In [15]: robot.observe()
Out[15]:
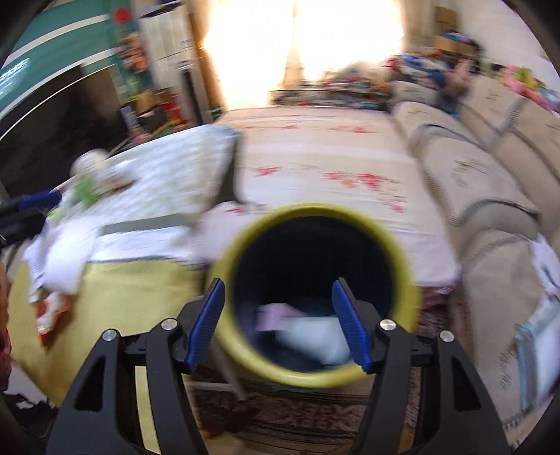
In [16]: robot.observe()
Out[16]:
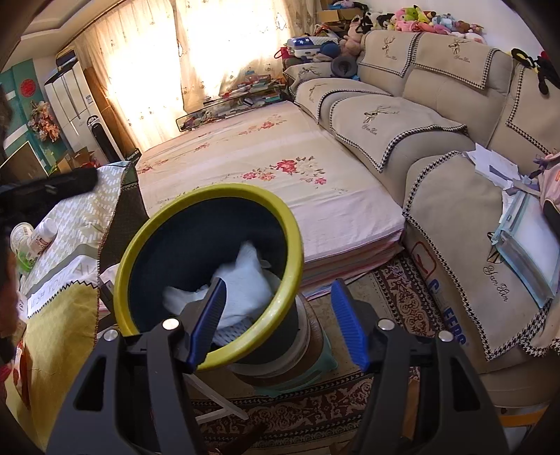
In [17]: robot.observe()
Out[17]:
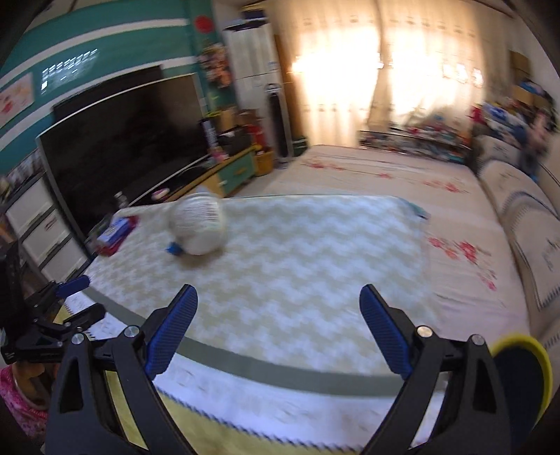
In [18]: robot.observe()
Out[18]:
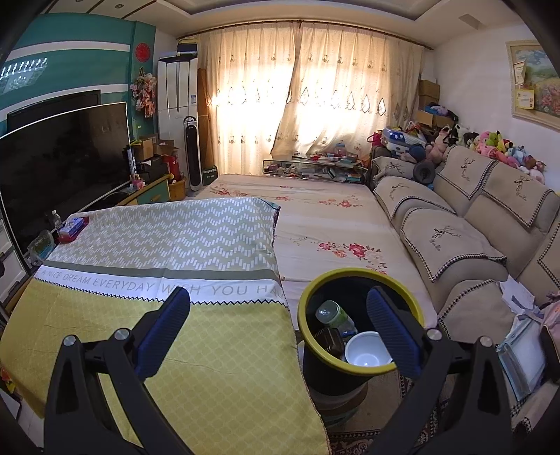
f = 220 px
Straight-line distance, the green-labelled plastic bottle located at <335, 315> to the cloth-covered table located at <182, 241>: thirty-four centimetres.
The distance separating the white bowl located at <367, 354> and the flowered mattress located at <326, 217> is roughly one hundred thirty-five centimetres.
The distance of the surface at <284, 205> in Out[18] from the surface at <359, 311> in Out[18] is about one hundred forty-four centimetres.
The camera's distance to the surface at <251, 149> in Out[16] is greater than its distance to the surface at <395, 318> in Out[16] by sixty-eight centimetres.
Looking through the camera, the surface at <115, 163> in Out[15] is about thirty-nine centimetres away.
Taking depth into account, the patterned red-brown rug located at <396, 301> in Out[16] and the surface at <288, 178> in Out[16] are seventy-five centimetres apart.
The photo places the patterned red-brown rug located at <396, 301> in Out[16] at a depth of seventy-three centimetres.
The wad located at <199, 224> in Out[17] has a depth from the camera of twenty-six centimetres.
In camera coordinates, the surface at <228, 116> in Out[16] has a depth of two hundred six centimetres.
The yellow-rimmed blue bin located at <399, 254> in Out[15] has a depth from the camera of twenty-three centimetres.
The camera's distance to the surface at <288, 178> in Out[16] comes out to one hundred five centimetres.
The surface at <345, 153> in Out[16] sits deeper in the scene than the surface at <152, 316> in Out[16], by eighty-eight centimetres.
